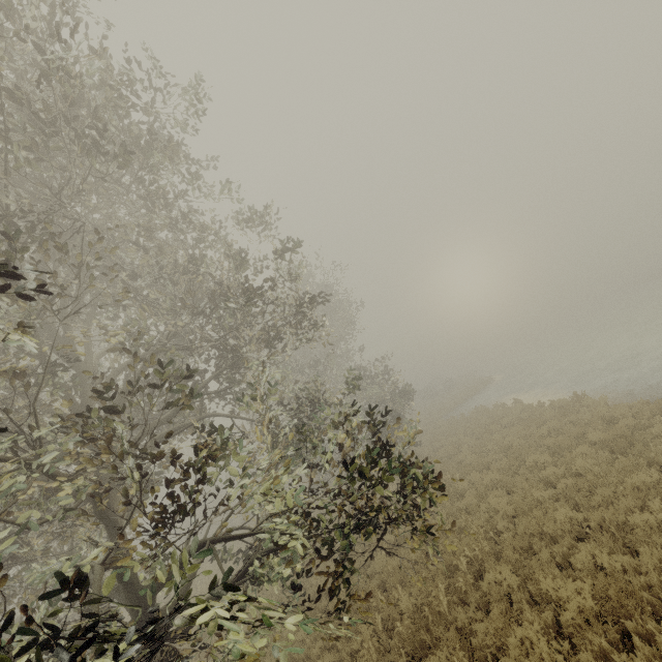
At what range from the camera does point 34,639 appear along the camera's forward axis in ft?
8.08

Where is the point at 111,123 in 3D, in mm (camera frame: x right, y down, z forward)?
(-4469, -4217, 6730)

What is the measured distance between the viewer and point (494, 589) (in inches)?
265

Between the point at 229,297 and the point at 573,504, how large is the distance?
10.2 m

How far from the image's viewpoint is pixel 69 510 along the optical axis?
441 cm

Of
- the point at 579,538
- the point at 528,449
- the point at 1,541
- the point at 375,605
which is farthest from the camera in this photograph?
the point at 528,449

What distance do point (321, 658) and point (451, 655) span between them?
3.44 m

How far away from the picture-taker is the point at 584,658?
4.88 meters

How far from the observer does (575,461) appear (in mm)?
9461

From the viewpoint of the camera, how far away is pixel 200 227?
9344 mm

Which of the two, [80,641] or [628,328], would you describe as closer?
[80,641]

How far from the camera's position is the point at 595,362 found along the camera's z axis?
74.8 feet

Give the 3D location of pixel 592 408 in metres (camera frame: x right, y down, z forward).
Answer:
(10.84, 3.20, 13.74)

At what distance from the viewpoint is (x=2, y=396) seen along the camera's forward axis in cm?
641

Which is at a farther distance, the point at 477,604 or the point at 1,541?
the point at 477,604

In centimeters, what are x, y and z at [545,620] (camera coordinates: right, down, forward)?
(377, 508, 581)

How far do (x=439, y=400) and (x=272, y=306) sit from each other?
26612 mm

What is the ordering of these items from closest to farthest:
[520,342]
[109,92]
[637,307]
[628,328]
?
[109,92]
[628,328]
[637,307]
[520,342]

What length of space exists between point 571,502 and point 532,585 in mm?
3257

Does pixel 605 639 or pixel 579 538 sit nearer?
pixel 605 639

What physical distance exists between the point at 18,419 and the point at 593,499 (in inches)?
489

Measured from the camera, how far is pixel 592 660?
458 cm
